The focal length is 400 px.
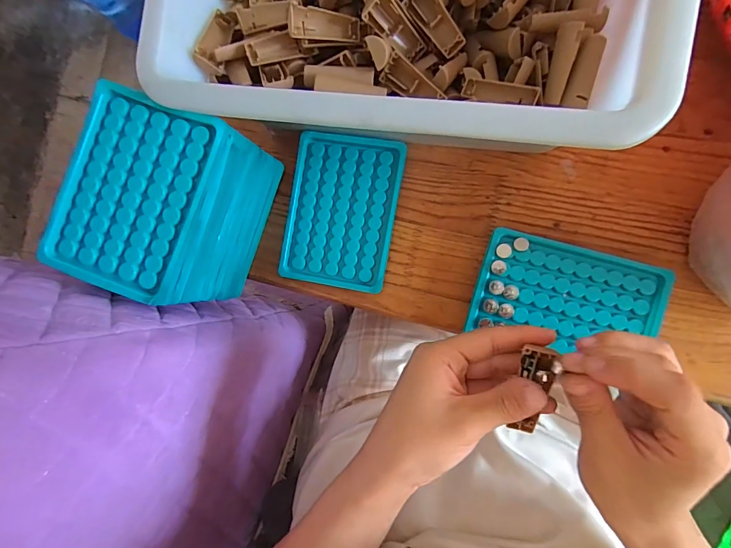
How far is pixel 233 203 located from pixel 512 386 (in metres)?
0.232

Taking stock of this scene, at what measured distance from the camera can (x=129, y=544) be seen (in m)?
0.263

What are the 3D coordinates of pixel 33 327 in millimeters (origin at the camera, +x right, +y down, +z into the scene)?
(-173, 28, 209)

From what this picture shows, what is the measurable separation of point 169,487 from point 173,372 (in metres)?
0.091

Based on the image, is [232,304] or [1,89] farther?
[1,89]

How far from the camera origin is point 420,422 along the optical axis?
21.7 centimetres

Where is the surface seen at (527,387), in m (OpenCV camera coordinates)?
(0.085, 0.060, 0.210)

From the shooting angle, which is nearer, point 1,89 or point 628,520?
point 628,520

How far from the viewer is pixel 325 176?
14.06 inches

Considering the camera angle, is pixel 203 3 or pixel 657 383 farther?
pixel 203 3

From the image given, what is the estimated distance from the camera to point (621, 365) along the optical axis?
18.2 centimetres

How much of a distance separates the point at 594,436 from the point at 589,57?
236 mm

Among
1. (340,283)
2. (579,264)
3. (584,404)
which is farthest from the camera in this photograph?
(340,283)

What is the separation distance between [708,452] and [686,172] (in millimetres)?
230

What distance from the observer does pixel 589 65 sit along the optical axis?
266mm

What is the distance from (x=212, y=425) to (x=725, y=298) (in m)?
0.391

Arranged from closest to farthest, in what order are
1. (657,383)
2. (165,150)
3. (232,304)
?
(657,383) < (165,150) < (232,304)

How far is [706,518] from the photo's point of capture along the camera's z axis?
0.380m

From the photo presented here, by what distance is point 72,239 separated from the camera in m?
0.272

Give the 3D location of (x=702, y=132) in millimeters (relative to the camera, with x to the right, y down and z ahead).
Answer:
(258, -109, 307)

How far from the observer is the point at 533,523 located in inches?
11.00

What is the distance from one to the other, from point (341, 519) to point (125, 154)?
27.0 centimetres

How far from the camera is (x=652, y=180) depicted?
0.313m
